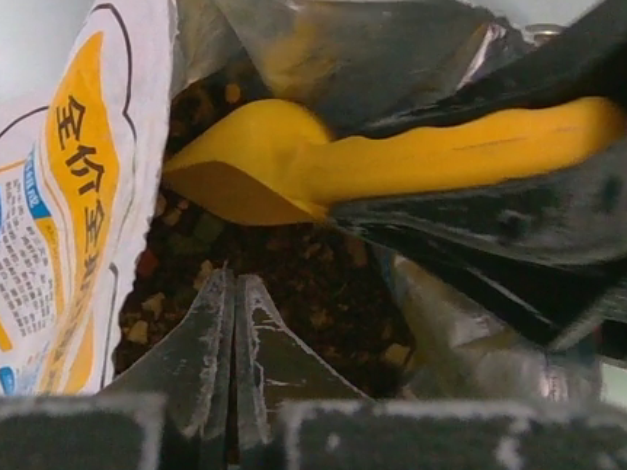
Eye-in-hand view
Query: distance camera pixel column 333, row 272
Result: Pixel column 333, row 272 sits about 0.32 metres away.
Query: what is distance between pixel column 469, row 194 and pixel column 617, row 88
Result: Roughly 0.04 metres in a straight line.
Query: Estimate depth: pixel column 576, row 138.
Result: Close to 0.15 metres.
